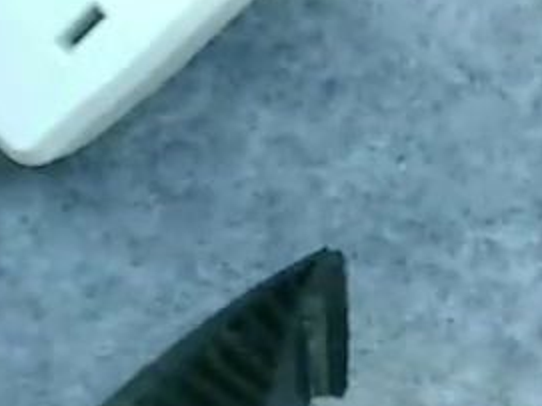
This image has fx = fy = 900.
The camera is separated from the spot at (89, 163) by 127 mm.
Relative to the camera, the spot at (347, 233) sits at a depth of 122 mm.
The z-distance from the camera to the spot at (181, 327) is 130 mm.
